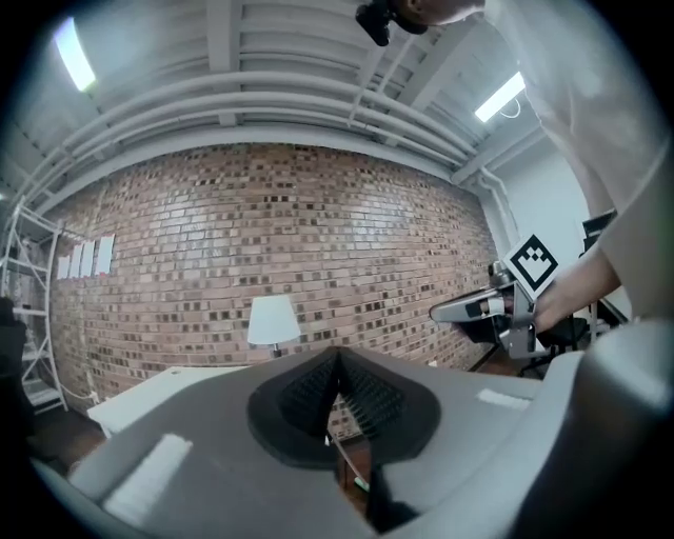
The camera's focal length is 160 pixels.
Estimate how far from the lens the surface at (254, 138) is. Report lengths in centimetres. 104.1 cm
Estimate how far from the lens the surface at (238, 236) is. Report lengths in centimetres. 87.2 cm
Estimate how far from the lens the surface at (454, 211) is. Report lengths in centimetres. 163.0 cm
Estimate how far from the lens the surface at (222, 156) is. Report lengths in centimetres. 93.3 cm
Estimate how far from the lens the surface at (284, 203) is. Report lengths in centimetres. 100.3 cm
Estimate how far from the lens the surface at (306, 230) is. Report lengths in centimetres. 101.0 cm
